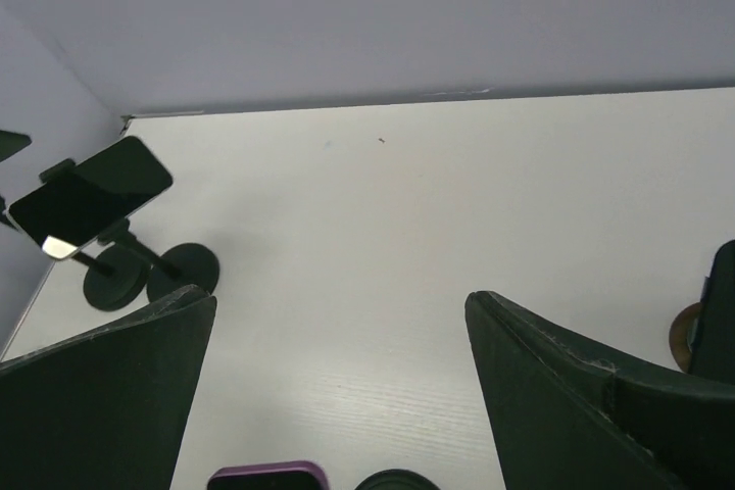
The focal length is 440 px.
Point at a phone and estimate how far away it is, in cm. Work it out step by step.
Position in the image: (98, 193)
Endpoints: (31, 237), (153, 155)
Apparent span = √((153 − 31)² + (237 − 155)²) = 147 px
Real span ≈ 14.2 cm
Depth = focal length × real span ÷ apparent span = 440 × 14.2 ÷ 147 = 42.5 cm
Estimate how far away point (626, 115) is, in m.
0.552
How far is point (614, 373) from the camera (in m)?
0.077
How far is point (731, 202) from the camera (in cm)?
46.6
